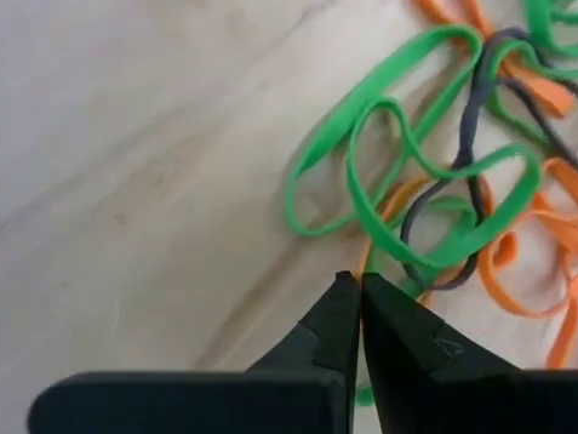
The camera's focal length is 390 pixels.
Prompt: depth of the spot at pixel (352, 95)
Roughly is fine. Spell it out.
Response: Eleven centimetres

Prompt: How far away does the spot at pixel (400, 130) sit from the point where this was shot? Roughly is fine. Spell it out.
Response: Twelve centimetres

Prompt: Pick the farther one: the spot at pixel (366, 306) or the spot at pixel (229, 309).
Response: The spot at pixel (229, 309)

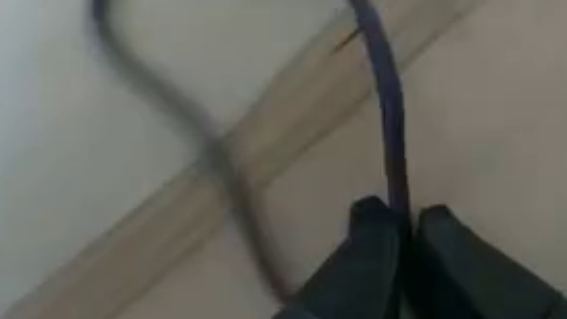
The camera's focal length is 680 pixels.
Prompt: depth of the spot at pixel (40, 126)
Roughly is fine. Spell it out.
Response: Ten centimetres

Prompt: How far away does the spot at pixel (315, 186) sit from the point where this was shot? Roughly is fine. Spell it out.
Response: Ten centimetres

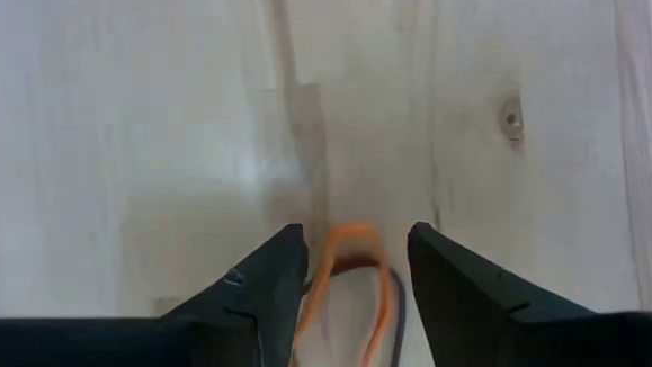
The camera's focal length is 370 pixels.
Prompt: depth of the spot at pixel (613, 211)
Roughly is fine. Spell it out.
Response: Twelve centimetres

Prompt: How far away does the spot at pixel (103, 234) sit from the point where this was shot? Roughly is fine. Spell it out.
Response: Twelve centimetres

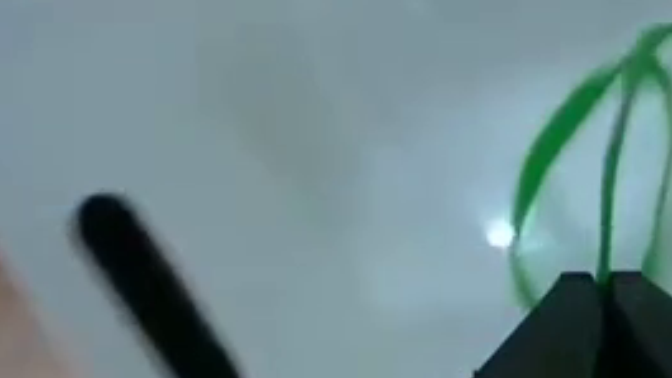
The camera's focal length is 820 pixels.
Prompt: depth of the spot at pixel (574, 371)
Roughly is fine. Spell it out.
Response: Seven centimetres

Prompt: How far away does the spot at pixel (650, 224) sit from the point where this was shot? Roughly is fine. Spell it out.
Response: Nineteen centimetres

